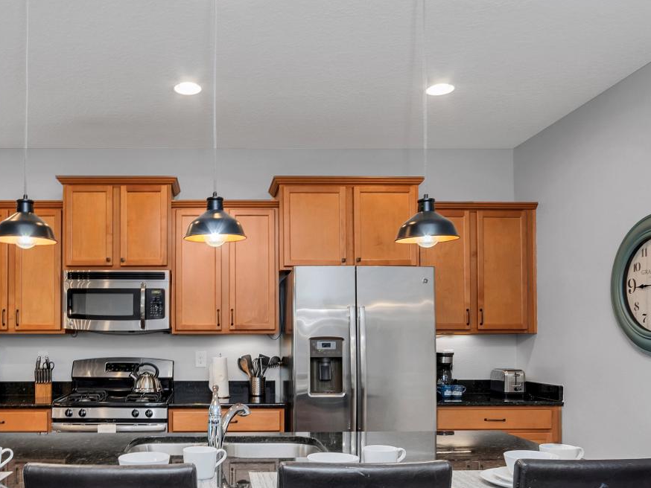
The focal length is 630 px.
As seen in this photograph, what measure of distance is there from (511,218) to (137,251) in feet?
8.89

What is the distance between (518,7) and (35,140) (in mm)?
3234

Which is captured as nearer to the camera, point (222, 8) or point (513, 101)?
point (222, 8)

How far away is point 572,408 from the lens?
14.1 ft

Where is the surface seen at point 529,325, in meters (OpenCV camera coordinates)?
(1.45, 0.61, 4.82)

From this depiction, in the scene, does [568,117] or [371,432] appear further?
[568,117]

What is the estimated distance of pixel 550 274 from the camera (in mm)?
4669

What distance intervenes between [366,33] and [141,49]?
3.58 feet

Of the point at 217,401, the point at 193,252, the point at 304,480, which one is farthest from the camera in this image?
the point at 193,252

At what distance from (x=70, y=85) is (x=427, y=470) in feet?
9.82

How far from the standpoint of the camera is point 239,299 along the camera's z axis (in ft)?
14.5

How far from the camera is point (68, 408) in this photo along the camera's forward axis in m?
3.83

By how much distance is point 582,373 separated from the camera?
4223mm

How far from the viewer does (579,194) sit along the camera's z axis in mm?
4359

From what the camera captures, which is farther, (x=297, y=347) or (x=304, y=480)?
(x=297, y=347)

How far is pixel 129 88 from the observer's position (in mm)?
3571

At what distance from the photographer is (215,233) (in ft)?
7.65

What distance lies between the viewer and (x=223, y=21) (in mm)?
2915

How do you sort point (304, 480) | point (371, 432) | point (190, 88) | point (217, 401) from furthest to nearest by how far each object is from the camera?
1. point (190, 88)
2. point (371, 432)
3. point (217, 401)
4. point (304, 480)

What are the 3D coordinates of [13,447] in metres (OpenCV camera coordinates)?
(-1.15, 0.75, 2.12)

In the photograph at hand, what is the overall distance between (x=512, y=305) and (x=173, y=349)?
2504mm

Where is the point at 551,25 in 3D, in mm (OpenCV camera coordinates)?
(994, -972, 3176)

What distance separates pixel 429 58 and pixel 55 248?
2739mm
